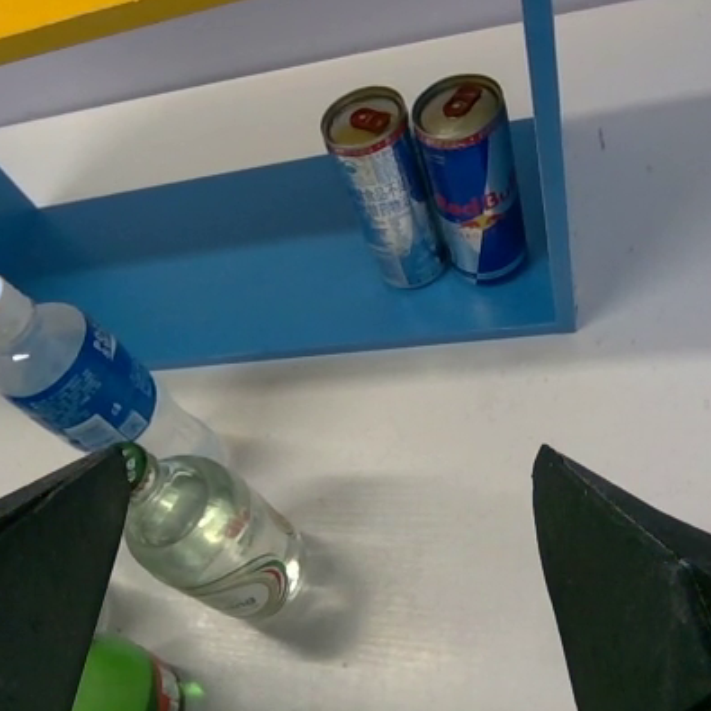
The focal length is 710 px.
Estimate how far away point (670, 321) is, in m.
0.445
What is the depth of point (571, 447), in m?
0.423
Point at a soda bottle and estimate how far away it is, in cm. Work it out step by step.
Position in the image: (202, 530)
Edges: (174, 588), (231, 473)
Size in pixels = sqrt((231 - 174)^2 + (588 - 473)^2) = 128 px
Actual size: about 6.2 cm
Distance from the camera = focal length * actual size / size in pixels = 710 * 6.2 / 128 = 34.4 cm
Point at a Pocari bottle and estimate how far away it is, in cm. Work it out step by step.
Position in the image: (58, 366)
Edges: (51, 429), (116, 341)
Size in pixels = sqrt((116 - 51)^2 + (429 - 341)^2) = 109 px
Actual size: about 5.8 cm
Distance from the camera = focal length * actual size / size in pixels = 710 * 5.8 / 109 = 37.8 cm
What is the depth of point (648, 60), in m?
0.565
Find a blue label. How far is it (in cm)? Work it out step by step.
Position in the image: (103, 402)
Edges: (60, 432), (131, 359)
Size in pixels = sqrt((131 - 60)^2 + (432 - 359)^2) = 102 px
Actual size: about 5.4 cm
Distance from the camera = focal length * actual size / size in pixels = 710 * 5.4 / 102 = 37.6 cm
